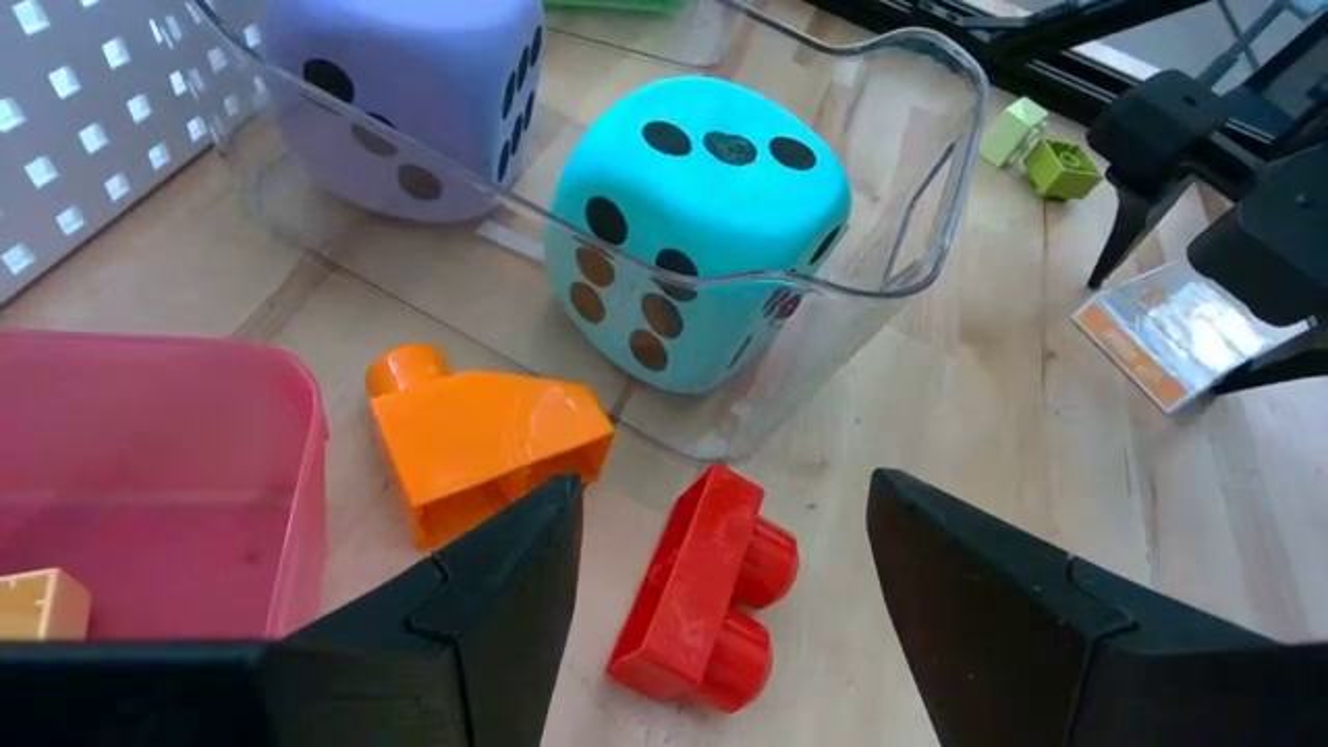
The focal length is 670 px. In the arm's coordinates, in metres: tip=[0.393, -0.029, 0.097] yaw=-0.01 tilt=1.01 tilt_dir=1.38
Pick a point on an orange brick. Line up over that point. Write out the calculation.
Orange brick: pixel (482, 440)
Going straight down, the gripper lands at: (616, 648)
Error right in the image ~ -0.044 m
Error up in the image ~ 0.052 m
Image right, in the arm's axes = (cos(yaw), sin(yaw)) = (cos(-0.01), sin(-0.01)) = (1.000, -0.010)
Image up, in the arm's axes = (-sin(yaw), cos(yaw)) = (0.010, 1.000)
Move = error right * image right + error up * image up = -0.044 * (1.000, -0.010) + 0.052 * (0.010, 1.000) = (-0.043, 0.052) m
New position = tip + move = (0.393, -0.029) + (-0.043, 0.052) = (0.350, 0.023) m
Length of the move = sqrt((-0.043)**2 + 0.052**2) = 0.067 m
Already lined up (within 0.02 m)? 0.067 >= 0.02, so no
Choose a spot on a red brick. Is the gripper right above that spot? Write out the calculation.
Red brick: pixel (706, 592)
Going straight down, the gripper lands at: (616, 648)
Error right in the image ~ 0.022 m
Error up in the image ~ 0.012 m
Image right, in the arm's axes = (cos(yaw), sin(yaw)) = (cos(-0.01), sin(-0.01)) = (1.000, -0.010)
Image up, in the arm's axes = (-sin(yaw), cos(yaw)) = (0.010, 1.000)
Move = error right * image right + error up * image up = 0.022 * (1.000, -0.010) + 0.012 * (0.010, 1.000) = (0.022, 0.012) m
New position = tip + move = (0.393, -0.029) + (0.022, 0.012) = (0.415, -0.017) m
Length of the move = sqrt(0.022**2 + 0.012**2) = 0.025 m
Lined up (within 0.02 m)? 0.025 >= 0.02, so no
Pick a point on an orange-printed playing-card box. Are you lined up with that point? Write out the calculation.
Orange-printed playing-card box: pixel (1173, 333)
Going straight down, the gripper lands at: (616, 648)
Error right in the image ~ 0.279 m
Error up in the image ~ 0.169 m
Image right, in the arm's axes = (cos(yaw), sin(yaw)) = (cos(-0.01), sin(-0.01)) = (1.000, -0.010)
Image up, in the arm's axes = (-sin(yaw), cos(yaw)) = (0.010, 1.000)
Move = error right * image right + error up * image up = 0.279 * (1.000, -0.010) + 0.169 * (0.010, 1.000) = (0.281, 0.166) m
New position = tip + move = (0.393, -0.029) + (0.281, 0.166) = (0.674, 0.137) m
Length of the move = sqrt(0.281**2 + 0.166**2) = 0.326 m
Lined up (within 0.02 m)? 0.326 >= 0.02, so no
